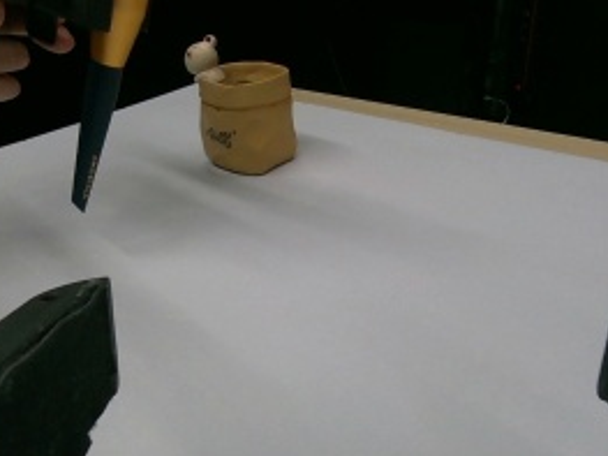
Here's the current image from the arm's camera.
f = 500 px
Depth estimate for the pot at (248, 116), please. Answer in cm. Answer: 40.3 centimetres, roughly.
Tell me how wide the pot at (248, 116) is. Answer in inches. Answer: Just about 3.0 inches.
